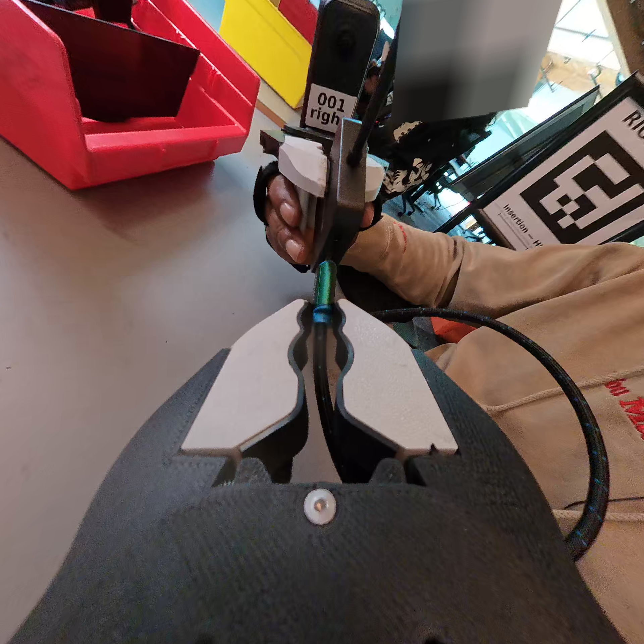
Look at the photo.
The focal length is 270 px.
* **estimated depth of the surface at column 232, row 227:** 30.3 cm
* **the yellow bin at pixel column 265, row 45 distance to camera:** 52.6 cm
* **closer to viewer the tan sweatshirt at pixel column 557, row 296 vs the dark switch at pixel column 343, row 195:** the dark switch
* **the surface at column 213, row 51 to the red bin at pixel column 146, row 153 depth separation:** 7.1 cm
* **the grey desk at pixel column 122, row 313 z distance from camera:** 18.9 cm
* **nearest pick (the surface at column 616, row 451, the surface at column 32, row 358):** the surface at column 32, row 358
* **the surface at column 113, row 232 vs the surface at column 464, row 354 nearer camera:** the surface at column 113, row 232
